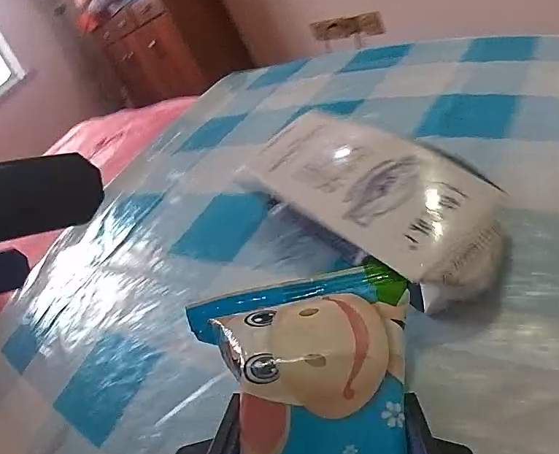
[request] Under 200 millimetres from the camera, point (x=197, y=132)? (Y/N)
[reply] N.
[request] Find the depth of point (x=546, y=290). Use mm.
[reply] 139 millimetres.
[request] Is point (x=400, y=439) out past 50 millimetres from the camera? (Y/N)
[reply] Y.
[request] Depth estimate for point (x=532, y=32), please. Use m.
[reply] 1.142 metres.
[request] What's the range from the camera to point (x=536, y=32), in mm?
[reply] 1131 millimetres.
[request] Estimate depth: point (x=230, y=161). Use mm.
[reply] 328 millimetres.
